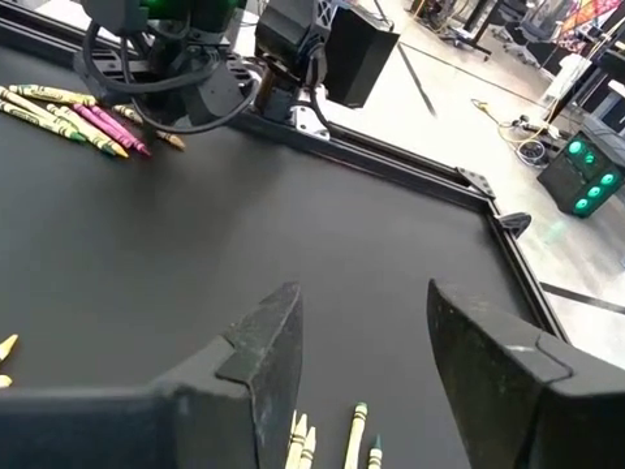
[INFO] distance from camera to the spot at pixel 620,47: 338.3 centimeters.
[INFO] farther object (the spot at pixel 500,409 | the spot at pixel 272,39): The spot at pixel 272,39.
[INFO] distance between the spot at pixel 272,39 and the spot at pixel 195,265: 28.5 centimeters.
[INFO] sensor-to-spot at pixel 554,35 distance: 473.5 centimeters.
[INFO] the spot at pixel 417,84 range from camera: 390.4 centimeters.
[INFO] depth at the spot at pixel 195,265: 38.0 centimeters.
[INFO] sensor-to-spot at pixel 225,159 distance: 50.9 centimeters.
